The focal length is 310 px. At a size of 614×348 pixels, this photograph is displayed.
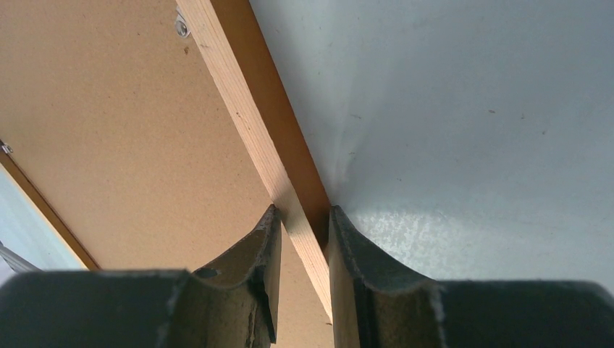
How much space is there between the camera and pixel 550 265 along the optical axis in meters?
0.11

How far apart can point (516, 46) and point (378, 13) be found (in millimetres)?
41

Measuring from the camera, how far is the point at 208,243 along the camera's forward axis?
0.697 feet

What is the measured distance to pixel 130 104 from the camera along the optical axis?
17.2 cm

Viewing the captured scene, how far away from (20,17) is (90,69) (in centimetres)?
5.6

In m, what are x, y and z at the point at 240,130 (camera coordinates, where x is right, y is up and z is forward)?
(-0.028, 0.017, 0.125)

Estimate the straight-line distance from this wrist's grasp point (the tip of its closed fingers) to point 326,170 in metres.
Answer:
0.02

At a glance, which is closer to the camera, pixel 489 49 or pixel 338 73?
pixel 489 49

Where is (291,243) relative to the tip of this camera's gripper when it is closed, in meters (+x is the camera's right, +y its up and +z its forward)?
(-0.008, -0.021, 0.019)

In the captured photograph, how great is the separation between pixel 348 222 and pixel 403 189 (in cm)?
2.8

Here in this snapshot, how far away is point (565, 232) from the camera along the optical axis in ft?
0.35

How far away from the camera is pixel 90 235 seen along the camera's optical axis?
0.31 metres

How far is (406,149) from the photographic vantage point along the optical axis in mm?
118

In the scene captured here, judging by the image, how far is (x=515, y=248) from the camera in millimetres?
117

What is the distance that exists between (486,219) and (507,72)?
2.13 inches

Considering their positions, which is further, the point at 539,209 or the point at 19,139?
the point at 19,139

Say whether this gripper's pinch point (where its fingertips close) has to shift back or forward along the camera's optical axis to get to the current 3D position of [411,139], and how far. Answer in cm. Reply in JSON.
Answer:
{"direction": "back", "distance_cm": 3.5}

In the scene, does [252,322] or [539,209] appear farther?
[539,209]

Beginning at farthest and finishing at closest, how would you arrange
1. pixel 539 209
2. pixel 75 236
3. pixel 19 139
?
pixel 75 236 → pixel 19 139 → pixel 539 209

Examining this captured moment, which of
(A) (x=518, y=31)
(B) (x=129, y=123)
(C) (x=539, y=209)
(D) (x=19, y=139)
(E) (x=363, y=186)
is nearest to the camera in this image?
(A) (x=518, y=31)

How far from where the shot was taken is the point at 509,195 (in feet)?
0.36

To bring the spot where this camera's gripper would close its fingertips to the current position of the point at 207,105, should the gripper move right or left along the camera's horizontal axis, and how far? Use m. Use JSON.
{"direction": "left", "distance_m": 0.046}

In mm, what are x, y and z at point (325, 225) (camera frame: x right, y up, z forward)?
(7, -24, 144)

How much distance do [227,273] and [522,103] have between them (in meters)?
0.10

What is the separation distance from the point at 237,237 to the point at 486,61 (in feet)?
0.52

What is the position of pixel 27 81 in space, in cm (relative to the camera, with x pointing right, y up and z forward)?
(-19.5, 6.4, 21.3)

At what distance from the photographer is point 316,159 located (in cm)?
14.0
